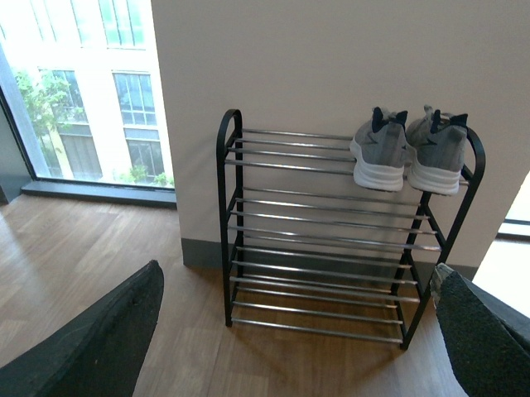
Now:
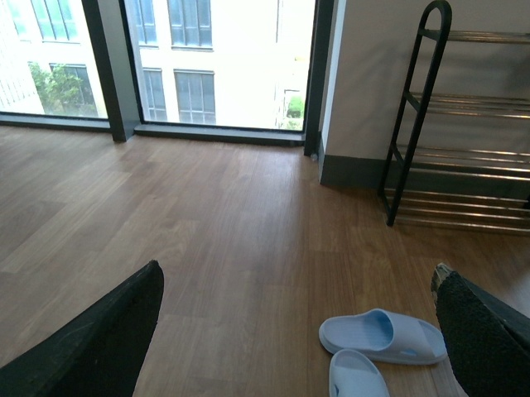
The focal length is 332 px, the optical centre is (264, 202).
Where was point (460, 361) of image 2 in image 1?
on the gripper
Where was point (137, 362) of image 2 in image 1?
on the gripper
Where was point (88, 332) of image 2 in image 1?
on the gripper
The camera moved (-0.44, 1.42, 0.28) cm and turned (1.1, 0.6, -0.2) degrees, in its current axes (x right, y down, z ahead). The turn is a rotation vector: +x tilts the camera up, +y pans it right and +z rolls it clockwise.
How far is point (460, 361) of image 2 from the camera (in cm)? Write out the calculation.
Same point in image 1: it moves with the camera, so can't triangulate
Estimated depth ≈ 8.6 cm
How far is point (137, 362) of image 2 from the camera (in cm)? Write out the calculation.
Same point in image 1: it moves with the camera, so can't triangulate
Estimated depth ≈ 8.6 cm
